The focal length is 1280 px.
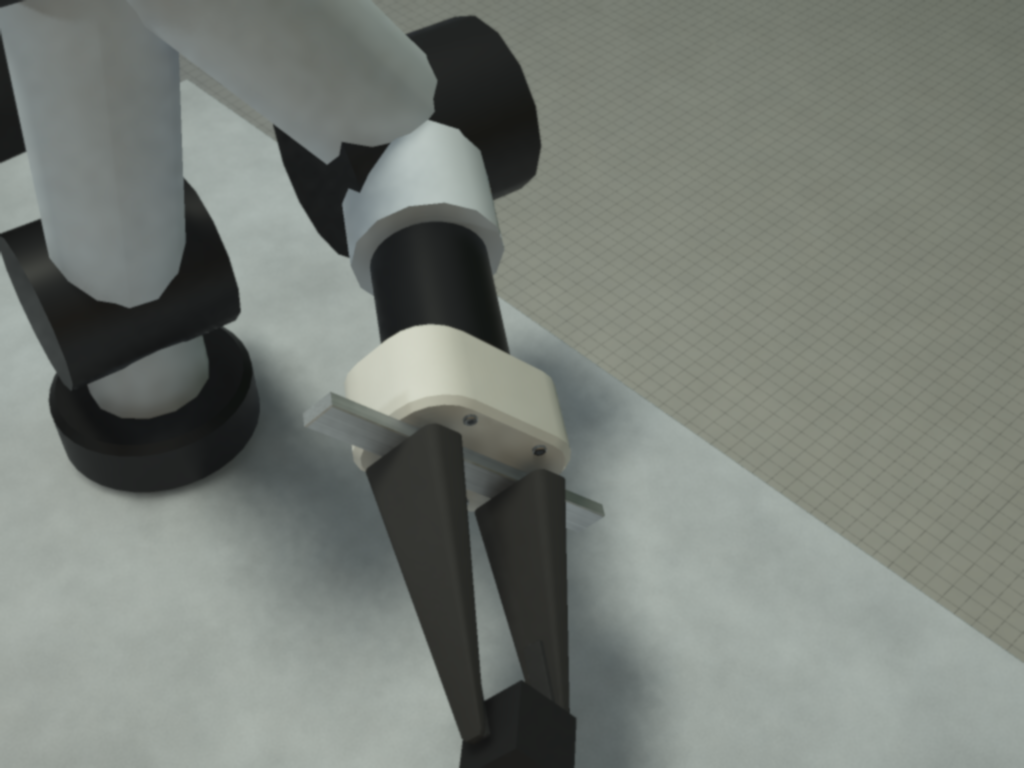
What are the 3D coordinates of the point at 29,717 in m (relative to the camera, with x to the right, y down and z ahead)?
(-0.210, 0.145, 0.557)

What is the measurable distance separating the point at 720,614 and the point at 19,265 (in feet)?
1.157

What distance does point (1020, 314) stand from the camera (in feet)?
5.526

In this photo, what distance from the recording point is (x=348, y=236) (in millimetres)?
502

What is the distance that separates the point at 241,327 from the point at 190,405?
101 mm

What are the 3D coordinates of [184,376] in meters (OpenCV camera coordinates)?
(-0.161, -0.004, 0.630)

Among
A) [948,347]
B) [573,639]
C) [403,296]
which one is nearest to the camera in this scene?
[403,296]

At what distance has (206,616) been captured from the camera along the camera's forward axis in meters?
0.593

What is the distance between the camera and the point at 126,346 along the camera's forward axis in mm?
585

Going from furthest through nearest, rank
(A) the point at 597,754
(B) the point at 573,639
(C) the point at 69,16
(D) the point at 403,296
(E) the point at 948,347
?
(E) the point at 948,347, (B) the point at 573,639, (A) the point at 597,754, (D) the point at 403,296, (C) the point at 69,16

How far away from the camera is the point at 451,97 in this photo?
1.667 feet

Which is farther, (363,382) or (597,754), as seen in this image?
(597,754)

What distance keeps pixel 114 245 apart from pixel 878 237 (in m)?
1.449

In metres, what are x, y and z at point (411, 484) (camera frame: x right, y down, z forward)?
(-0.032, 0.032, 0.409)

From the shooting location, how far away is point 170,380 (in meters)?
0.624

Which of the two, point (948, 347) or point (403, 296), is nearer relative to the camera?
point (403, 296)

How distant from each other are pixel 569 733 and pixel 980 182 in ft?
5.560

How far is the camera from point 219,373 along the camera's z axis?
655 millimetres

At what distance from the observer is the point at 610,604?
0.596 meters

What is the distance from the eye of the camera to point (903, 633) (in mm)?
584

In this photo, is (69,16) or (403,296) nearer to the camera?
(69,16)

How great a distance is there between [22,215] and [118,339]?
0.276m

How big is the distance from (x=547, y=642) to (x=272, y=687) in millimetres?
200
